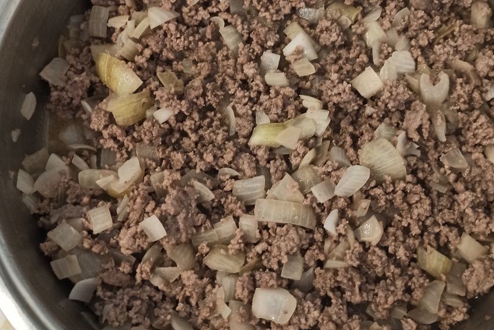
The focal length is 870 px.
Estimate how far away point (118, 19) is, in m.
0.43
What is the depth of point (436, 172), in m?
0.40
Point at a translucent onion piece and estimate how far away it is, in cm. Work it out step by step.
Location: (284, 212)
Opposite edges: (254, 207), (315, 218)
Apparent size = √((315 - 254)² + (218 - 207)²) = 62 px
Physical size ≈ 2.8 cm
Distance = focal length · physical size / apparent size = 870 · 2.8 / 62 = 39.3 cm
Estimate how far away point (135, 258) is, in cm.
39.5
